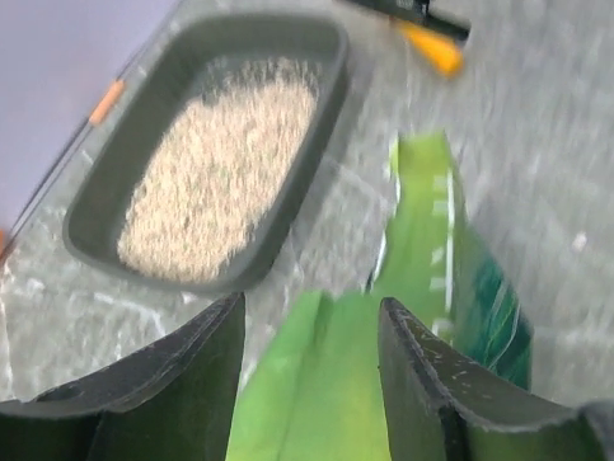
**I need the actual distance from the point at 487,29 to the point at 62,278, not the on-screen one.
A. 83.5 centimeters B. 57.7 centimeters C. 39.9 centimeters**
B

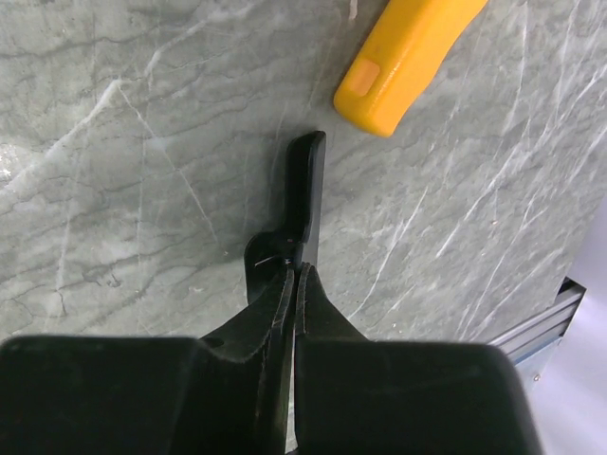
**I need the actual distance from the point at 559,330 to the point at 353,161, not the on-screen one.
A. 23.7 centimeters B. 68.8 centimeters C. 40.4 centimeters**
C

